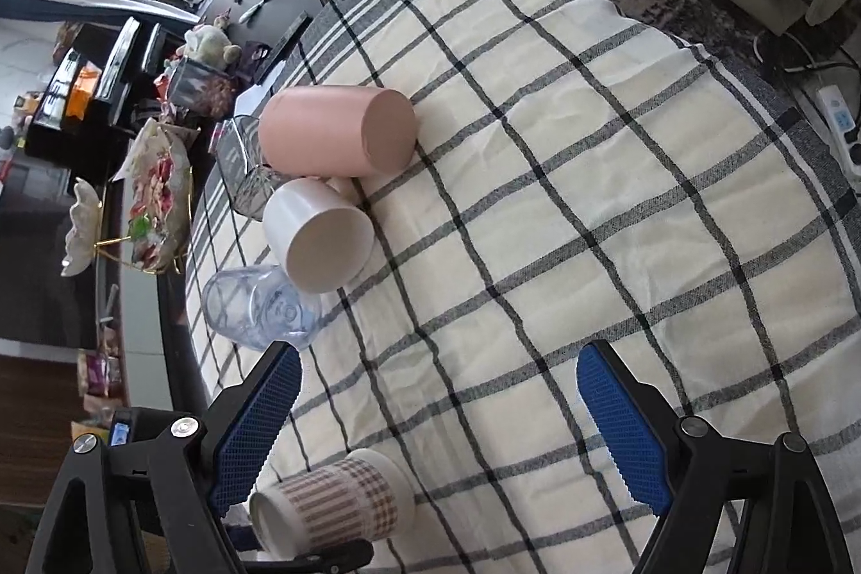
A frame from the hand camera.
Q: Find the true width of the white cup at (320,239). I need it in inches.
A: 3.3 inches
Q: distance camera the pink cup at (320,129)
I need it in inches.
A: 9.6 inches
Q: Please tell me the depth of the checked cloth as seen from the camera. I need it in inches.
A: 7.8 inches
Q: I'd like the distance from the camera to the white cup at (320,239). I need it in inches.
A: 9.8 inches
